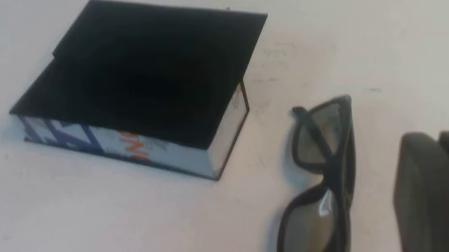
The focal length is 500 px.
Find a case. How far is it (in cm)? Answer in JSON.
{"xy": [145, 81], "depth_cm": 36.4}
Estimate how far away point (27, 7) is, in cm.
51.4
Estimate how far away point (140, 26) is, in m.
0.41
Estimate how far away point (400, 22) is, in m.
0.42
